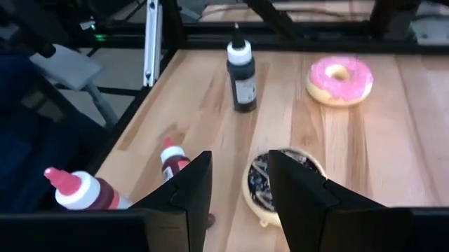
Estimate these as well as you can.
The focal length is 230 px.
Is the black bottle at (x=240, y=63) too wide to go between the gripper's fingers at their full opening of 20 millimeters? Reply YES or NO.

YES

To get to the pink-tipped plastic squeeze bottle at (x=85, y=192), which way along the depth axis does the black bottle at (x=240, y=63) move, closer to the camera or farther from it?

Closer

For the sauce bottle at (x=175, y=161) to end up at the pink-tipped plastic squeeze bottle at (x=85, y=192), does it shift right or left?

Left

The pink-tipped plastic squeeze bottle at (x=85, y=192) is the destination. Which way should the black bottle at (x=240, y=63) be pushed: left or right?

Left

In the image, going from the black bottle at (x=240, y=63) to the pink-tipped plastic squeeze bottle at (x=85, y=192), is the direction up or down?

Down

